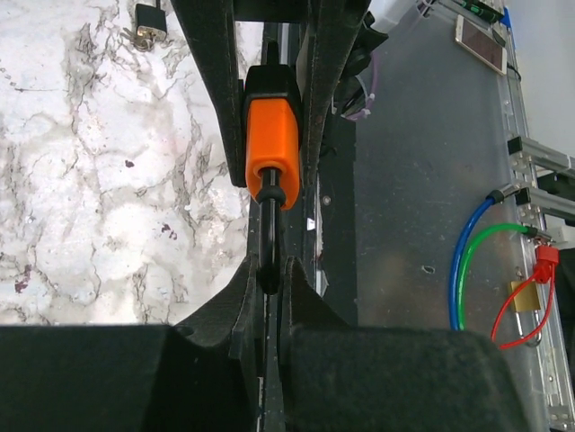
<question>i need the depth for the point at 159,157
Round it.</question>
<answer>15 inches</answer>
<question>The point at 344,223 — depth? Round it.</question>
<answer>19 inches</answer>
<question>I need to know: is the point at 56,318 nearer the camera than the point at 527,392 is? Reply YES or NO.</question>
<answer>YES</answer>
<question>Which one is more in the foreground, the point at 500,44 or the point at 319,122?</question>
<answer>The point at 319,122</answer>
